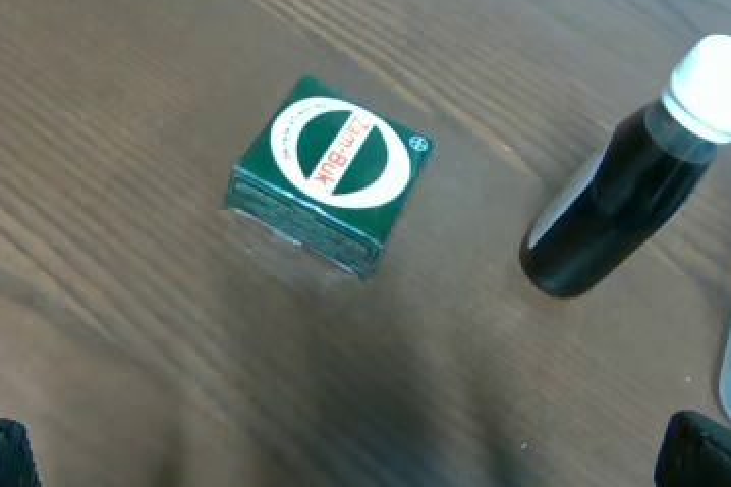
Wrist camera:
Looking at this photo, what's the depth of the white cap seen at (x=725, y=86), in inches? 8.0
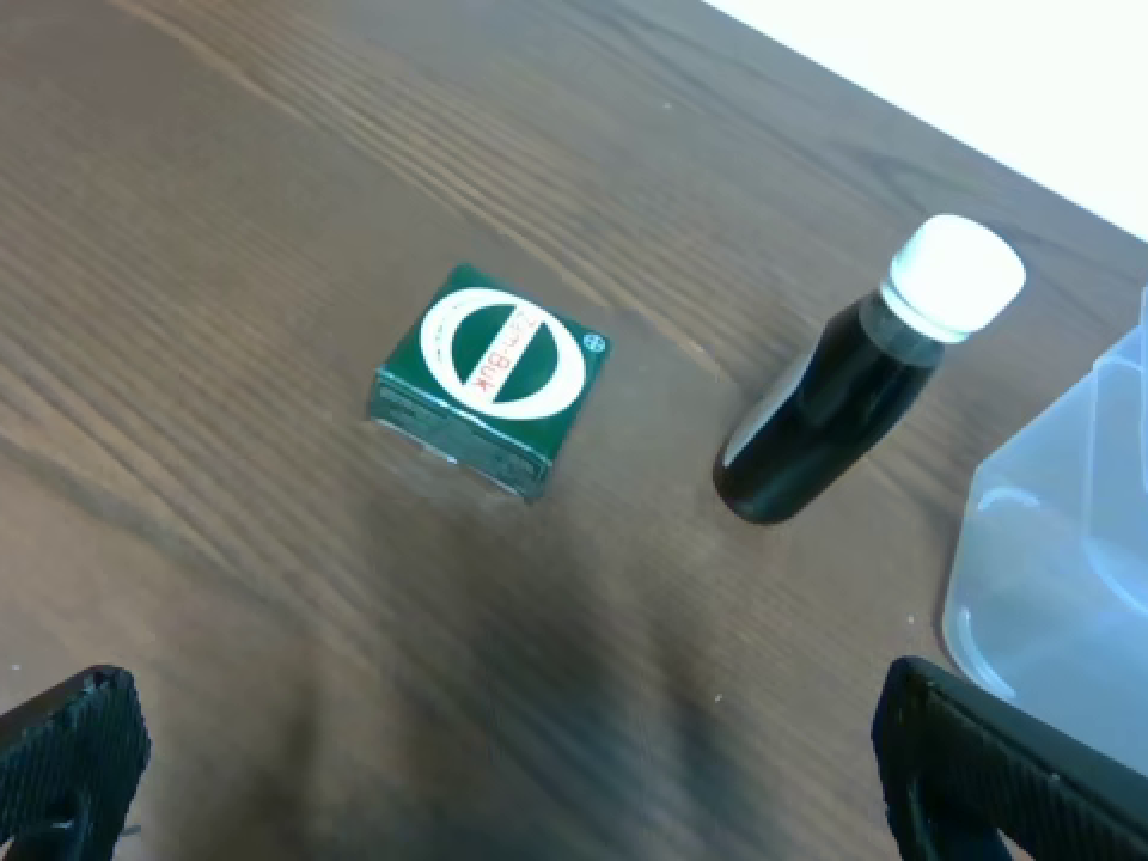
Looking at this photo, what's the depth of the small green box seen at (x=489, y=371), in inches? 9.9
